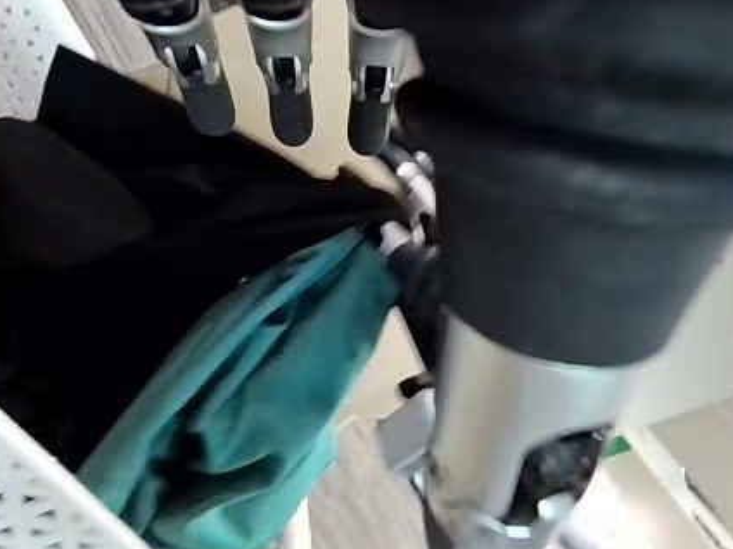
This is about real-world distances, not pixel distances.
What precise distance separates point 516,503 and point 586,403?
0.05 metres

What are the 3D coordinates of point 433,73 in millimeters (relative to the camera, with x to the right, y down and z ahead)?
(8, -25, 62)

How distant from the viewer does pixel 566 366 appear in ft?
0.26

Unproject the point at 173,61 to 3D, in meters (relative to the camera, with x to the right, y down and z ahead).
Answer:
(-0.050, -0.056, 0.132)

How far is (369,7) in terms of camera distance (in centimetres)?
6.3

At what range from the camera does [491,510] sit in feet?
0.42

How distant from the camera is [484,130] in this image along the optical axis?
6.0 centimetres

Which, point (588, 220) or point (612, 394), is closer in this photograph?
point (588, 220)

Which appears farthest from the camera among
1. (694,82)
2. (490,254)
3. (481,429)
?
(481,429)

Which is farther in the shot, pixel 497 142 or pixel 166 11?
pixel 166 11

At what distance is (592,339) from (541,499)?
6.1cm

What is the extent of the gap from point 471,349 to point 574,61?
49mm

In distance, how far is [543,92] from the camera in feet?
0.18

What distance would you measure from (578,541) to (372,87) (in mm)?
206

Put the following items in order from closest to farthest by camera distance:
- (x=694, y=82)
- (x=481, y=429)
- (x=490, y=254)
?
(x=694, y=82)
(x=490, y=254)
(x=481, y=429)

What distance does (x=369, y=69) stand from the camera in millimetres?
142

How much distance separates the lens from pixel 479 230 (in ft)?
0.23

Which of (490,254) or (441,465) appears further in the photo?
(441,465)

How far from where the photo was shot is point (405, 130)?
69 mm

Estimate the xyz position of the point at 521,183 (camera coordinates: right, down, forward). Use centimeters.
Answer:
(1.8, -1.1, 6.1)

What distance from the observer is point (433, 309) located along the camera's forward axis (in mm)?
237
